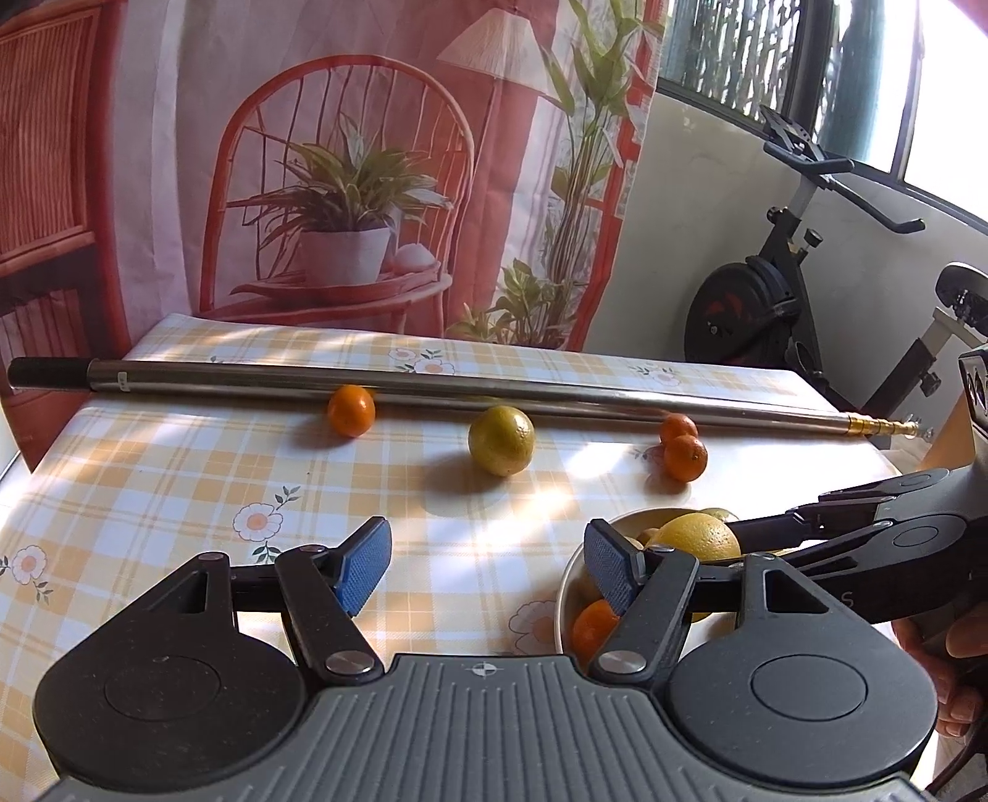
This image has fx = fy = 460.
How far is the long metal pole from me, looking through this camera? I need it in cm. Return JSON.
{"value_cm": 36.6}
Test: the lemon located at (502,435) width greater than 10 centimetres? Return JSON.
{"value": false}
Range to the lemon located at (502,435)? I need it in cm. Return JSON.
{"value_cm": 30.5}
